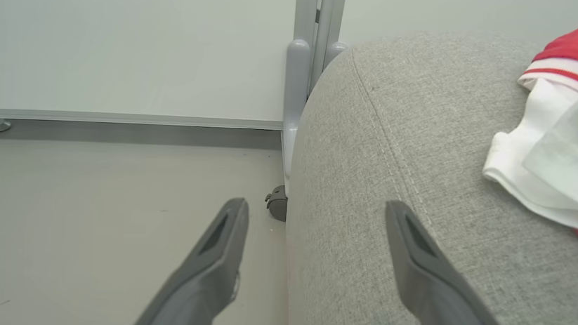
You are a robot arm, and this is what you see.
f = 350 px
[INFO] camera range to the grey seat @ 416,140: 18.9 cm
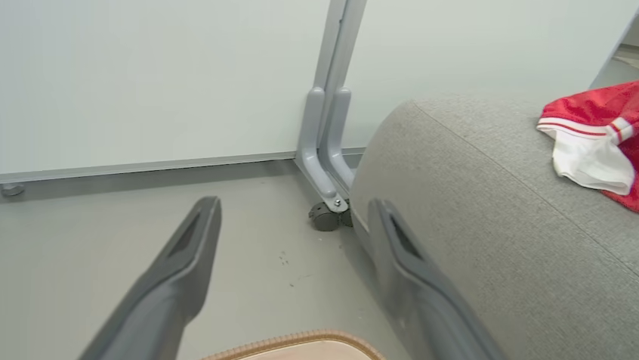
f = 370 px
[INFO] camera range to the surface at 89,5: 51.4 cm
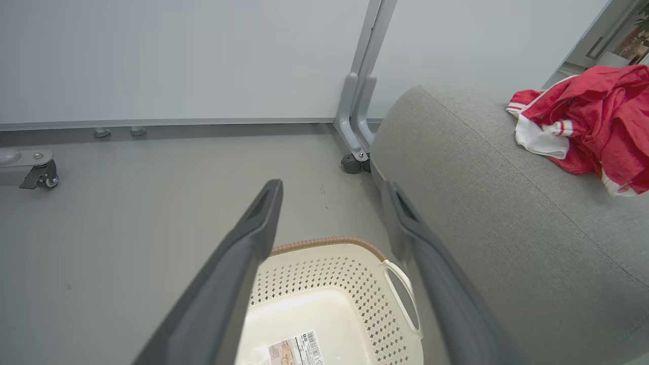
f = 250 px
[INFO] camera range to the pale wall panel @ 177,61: 55.7 cm
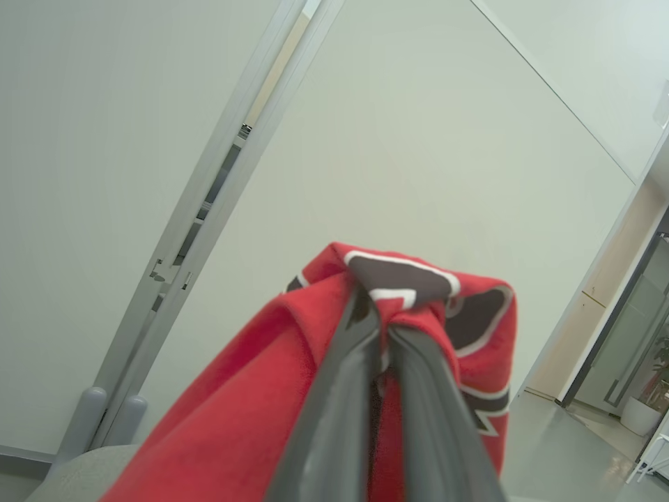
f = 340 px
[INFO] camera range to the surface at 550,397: 309.3 cm
